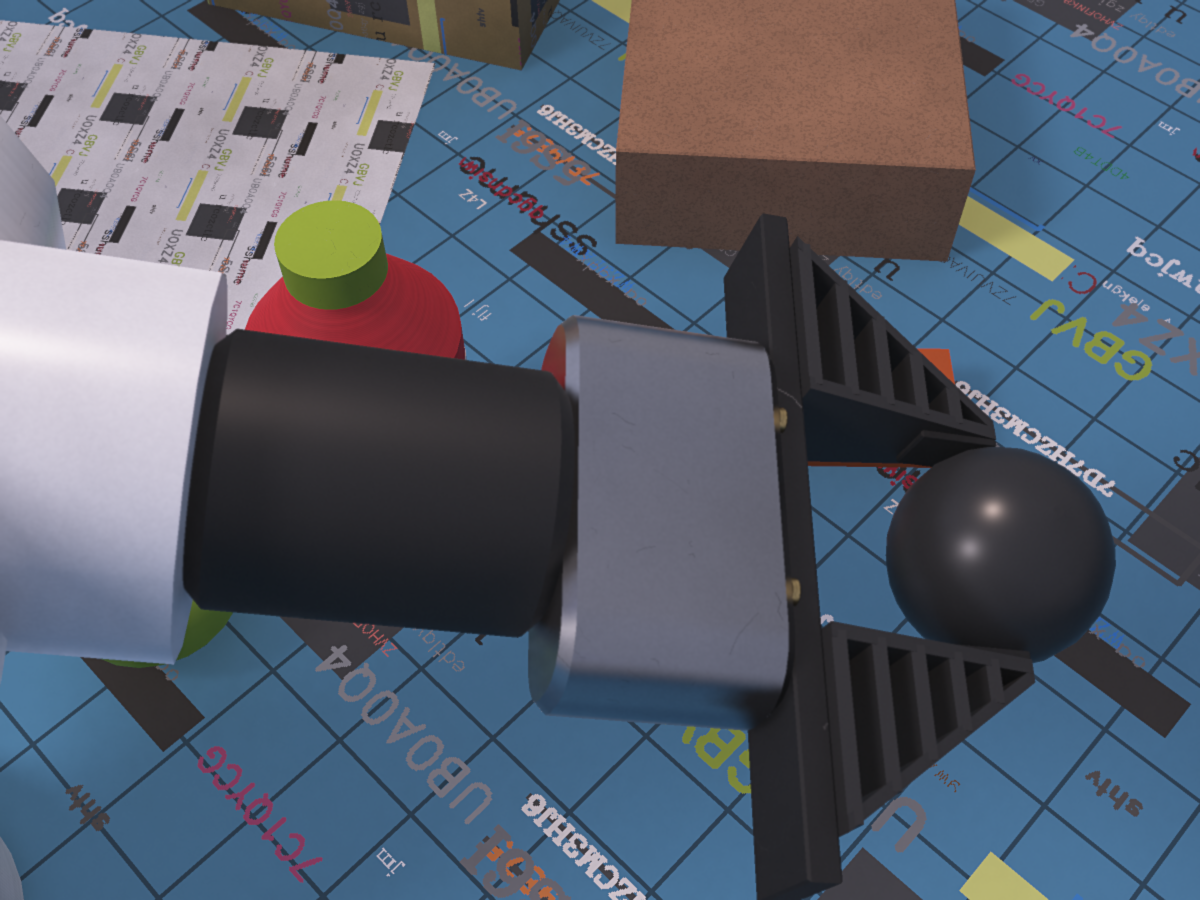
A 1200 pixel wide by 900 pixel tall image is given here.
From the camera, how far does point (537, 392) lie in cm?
21.9

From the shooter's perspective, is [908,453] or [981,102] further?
[981,102]

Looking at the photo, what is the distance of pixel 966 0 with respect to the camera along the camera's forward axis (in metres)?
0.64

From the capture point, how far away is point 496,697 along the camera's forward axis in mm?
433

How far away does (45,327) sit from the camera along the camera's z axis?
0.19 metres

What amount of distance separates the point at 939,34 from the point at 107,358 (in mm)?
444

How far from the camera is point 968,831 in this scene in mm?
407

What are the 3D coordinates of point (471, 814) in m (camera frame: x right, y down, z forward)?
(-0.041, 0.115, 0.411)

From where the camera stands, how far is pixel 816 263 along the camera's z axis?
0.846ft

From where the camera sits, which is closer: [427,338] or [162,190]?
[427,338]

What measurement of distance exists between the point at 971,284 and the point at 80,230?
0.38m

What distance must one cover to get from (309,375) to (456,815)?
0.786 ft

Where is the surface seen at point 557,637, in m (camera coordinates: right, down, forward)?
(-0.007, 0.031, 0.212)

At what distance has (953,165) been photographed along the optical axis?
500mm

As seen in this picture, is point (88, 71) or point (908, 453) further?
point (88, 71)

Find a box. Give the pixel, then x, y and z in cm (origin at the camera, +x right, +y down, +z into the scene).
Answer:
(794, 125), at (7.7, -12.8, 51.3)

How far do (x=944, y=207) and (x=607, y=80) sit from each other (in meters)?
0.18

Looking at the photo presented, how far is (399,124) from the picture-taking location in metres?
0.59
